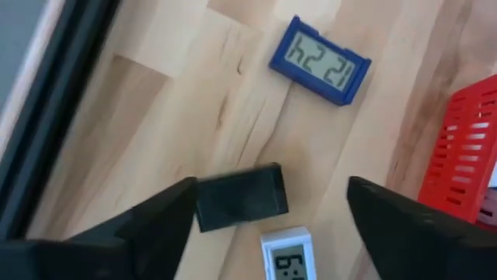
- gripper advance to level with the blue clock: 7.7 cm.
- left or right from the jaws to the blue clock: Right.
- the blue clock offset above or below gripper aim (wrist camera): 4.6 cm up.
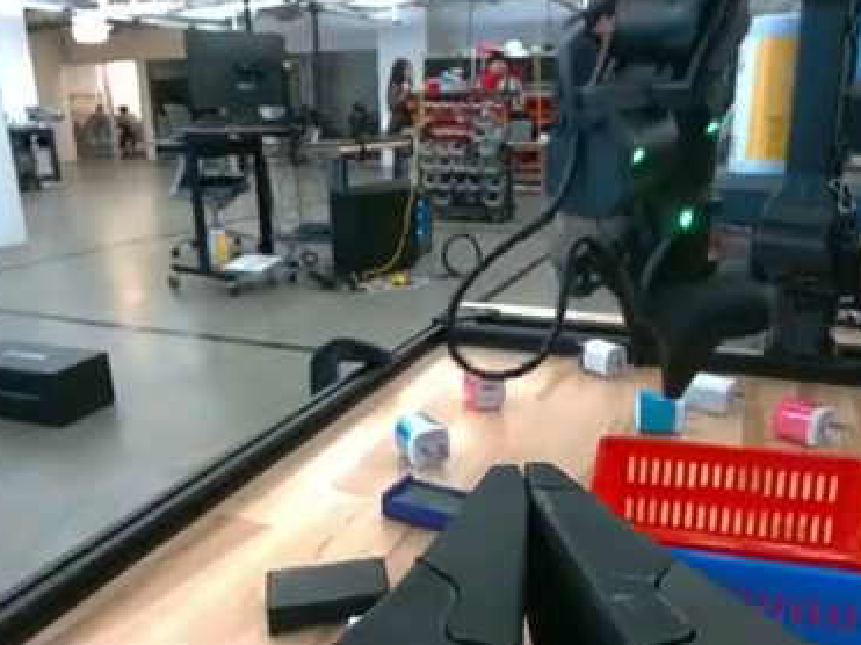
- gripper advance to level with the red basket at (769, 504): 28.6 cm.
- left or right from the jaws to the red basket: Right.
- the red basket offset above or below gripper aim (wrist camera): 17.2 cm down.
